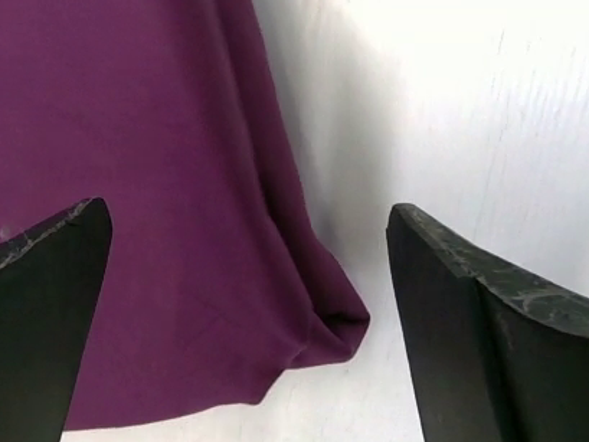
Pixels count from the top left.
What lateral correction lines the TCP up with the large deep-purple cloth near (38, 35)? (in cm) Left 7.2 centimeters.
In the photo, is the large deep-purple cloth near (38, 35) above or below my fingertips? Above.
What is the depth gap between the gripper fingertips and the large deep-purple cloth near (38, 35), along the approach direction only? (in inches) 2.7 inches.
